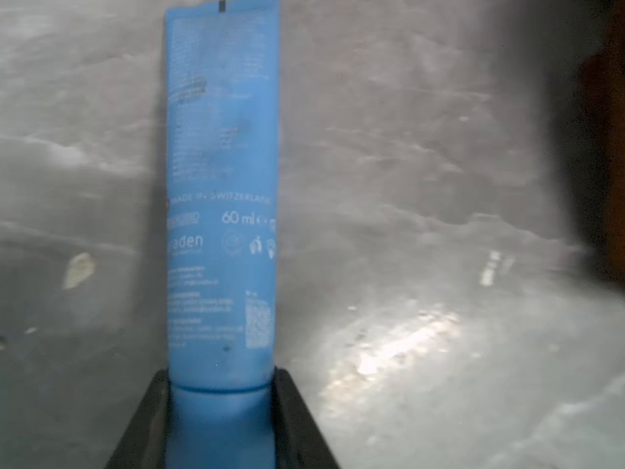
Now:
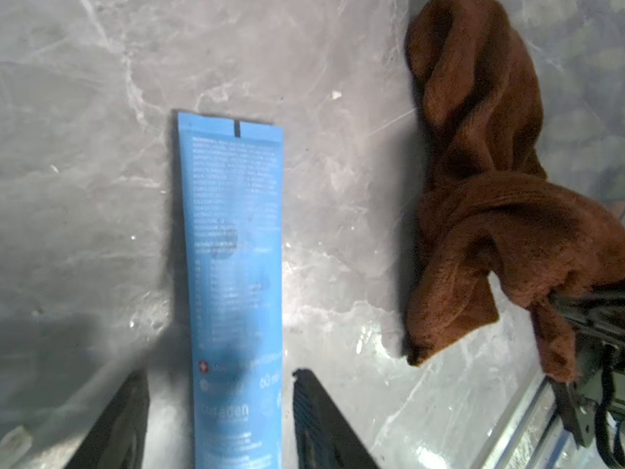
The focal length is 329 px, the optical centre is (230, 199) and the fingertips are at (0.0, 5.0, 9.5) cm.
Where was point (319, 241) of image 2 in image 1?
[407, 131]
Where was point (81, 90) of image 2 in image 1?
out of view
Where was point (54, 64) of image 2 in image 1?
out of view
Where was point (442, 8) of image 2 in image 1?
out of view
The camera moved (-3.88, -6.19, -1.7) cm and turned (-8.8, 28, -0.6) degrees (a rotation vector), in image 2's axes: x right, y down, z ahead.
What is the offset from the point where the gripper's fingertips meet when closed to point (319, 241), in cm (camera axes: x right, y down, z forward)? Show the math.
Match in image 1: (407, 131)
Lens distortion: small
Without the rotation = (407, 131) rotated by (8.8, -28, 0.6) degrees = (235, 88)
Disparity in y = 88 - 241 = -153 px
Pixels from centre = 88 - 199 = -111 px
Depth = (focal length · move down - pixels from centre · move ahead) / disparity = (329 · (-6.19) - (-111) · (-1.7)) / (-153) = (-2036.51 - 188.7) / (-153) = -2225.21 / (-153) = 14.5 cm
Right of the camera = (x - centre x) · depth / focal length = (319 - 230) · 14.5 / 329 = 3.9 cm
Down from the camera = (y - centre y) · depth / focal length = (241 - 199) · 14.5 / 329 = 1.9 cm
From the fingertips = (right, down, depth) - fingertips = (3.9, 1.9, 14.5) - (0.0, 5.0, 9.5) = (3.9, -3.1, 5.0) cm
Would the fingertips close on that exact spot? no
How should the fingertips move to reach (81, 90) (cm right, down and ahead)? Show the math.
Match in image 1: out of view, so can't triangulate
Estimated depth ≈ 10.8 cm
Right of the camera ≈ -4.9 cm
Down from the camera ≈ -3.4 cm
From the fingertips = (right, down, depth) - fingertips = (-4.9, -3.4, 10.8) - (0.0, 5.0, 9.5) = (-4.9, -8.4, 1.3) cm
Would the fingertips close on that exact spot? no
